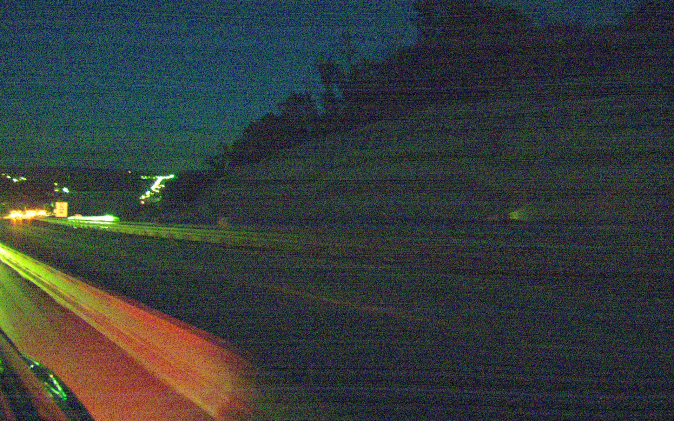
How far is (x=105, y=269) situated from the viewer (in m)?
9.69

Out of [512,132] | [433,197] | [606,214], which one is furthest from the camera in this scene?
[433,197]

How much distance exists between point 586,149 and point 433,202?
19.0 metres

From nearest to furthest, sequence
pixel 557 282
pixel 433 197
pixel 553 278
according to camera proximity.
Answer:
pixel 557 282, pixel 553 278, pixel 433 197

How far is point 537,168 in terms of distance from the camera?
43.3 meters

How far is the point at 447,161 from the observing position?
50815 mm

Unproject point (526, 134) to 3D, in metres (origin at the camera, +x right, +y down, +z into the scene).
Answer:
(24.78, -9.29, 44.69)

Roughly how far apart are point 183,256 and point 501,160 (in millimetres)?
44227

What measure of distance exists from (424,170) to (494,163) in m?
9.84

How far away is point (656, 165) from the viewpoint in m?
36.4

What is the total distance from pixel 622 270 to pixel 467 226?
127 ft

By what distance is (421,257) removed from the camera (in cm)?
1019

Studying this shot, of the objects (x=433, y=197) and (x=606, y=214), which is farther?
(x=433, y=197)

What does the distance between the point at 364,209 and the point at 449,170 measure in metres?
15.6

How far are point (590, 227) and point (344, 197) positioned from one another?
3648cm

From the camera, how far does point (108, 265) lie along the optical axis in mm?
10637

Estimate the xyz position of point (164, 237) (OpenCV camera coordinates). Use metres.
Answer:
(-10.72, 1.75, 22.48)

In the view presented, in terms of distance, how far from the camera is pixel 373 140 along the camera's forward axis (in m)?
60.9

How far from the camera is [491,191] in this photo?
152 feet

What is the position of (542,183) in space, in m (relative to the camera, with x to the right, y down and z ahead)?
(25.70, -3.04, 42.64)

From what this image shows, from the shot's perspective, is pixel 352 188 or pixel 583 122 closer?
pixel 583 122

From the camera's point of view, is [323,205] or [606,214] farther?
[323,205]

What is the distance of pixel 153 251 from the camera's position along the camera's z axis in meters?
14.6
